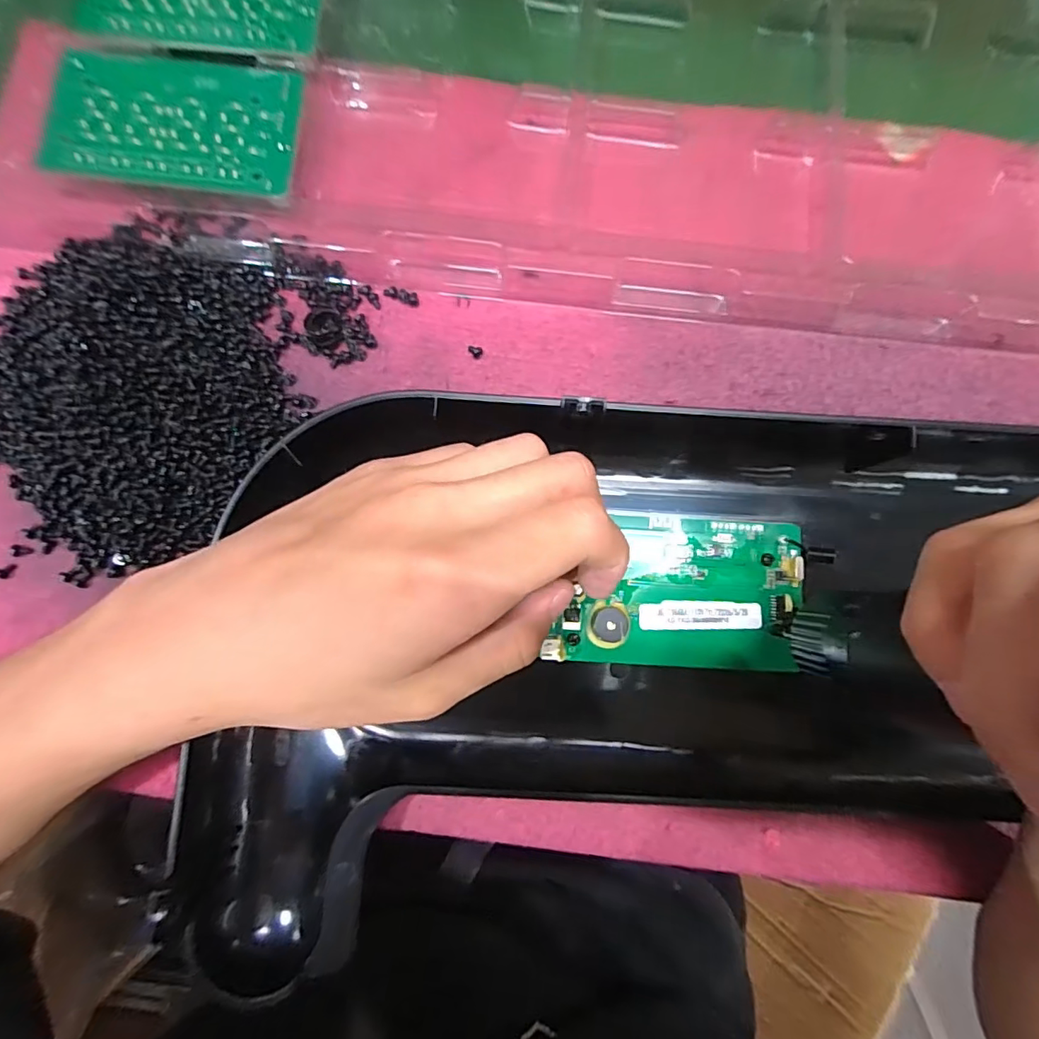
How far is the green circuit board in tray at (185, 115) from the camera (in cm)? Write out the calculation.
Edge pixels: (47, 108), (296, 140)
True size ≈ 10.8 cm
Apparent size = √((296 - 47)² + (140 - 108)²) = 251 px
Focal length ≈ 530 px
Distance from the camera = focal length · true size / apparent size = 530 · 10.8 / 251 = 22.8 cm
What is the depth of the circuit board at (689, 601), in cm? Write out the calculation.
Edge pixels: (540, 656), (798, 667)
True size ≈ 10.4 cm
Apparent size = √((798 - 540)² + (667 - 656)²) = 258 px
Distance from the camera = focal length · true size / apparent size = 530 · 10.4 / 258 = 21.4 cm
